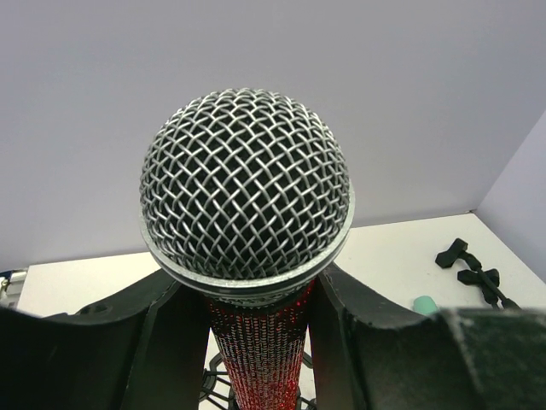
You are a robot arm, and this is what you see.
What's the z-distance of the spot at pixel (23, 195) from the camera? 21.8 in
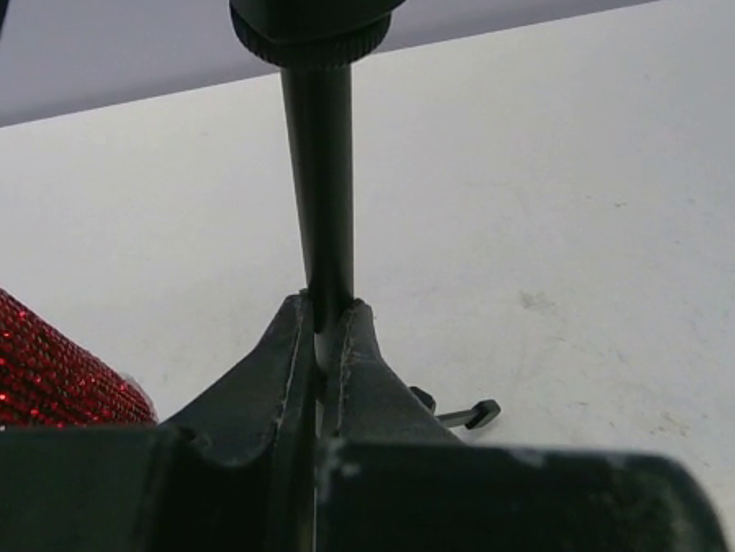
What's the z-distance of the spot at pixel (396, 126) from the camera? 18.8 in
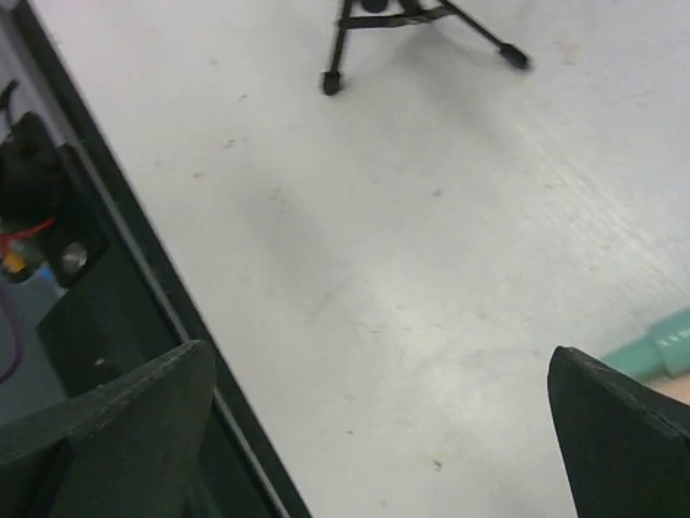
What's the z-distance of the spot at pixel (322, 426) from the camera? 17.0 in
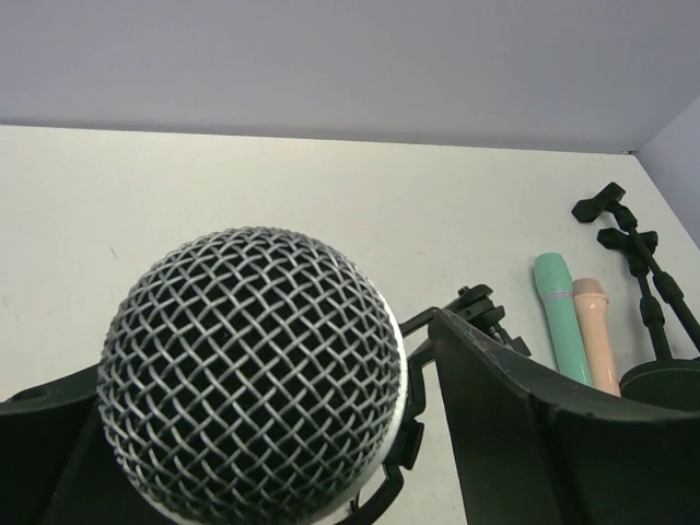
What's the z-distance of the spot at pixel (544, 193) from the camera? 27.9 in
